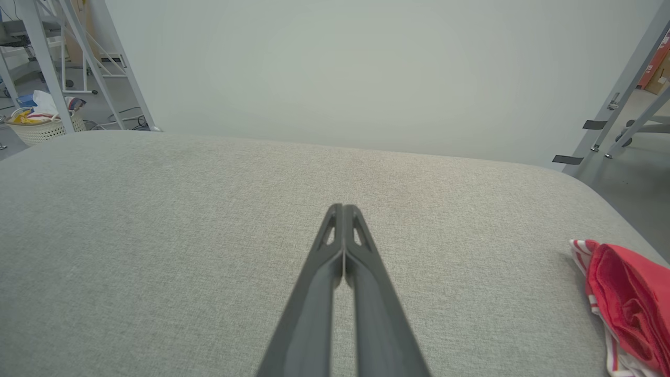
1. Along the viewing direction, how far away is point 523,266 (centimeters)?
26.3 cm
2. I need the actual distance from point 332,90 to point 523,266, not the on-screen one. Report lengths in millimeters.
519 mm
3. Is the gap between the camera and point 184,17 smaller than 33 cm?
no
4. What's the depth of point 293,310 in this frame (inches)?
2.4 in
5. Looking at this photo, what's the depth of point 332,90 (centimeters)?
62.1 cm
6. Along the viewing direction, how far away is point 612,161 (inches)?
48.4 in
